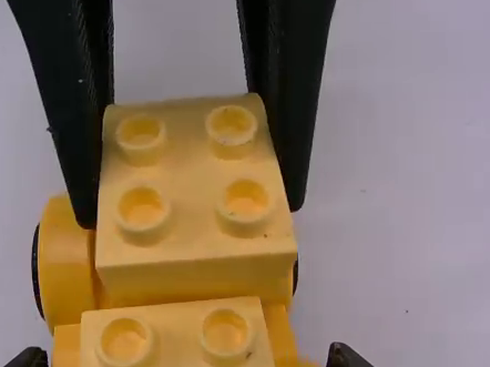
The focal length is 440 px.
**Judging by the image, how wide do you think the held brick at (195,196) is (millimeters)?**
34 millimeters

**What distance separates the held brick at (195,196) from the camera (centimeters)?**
7.9 centimeters

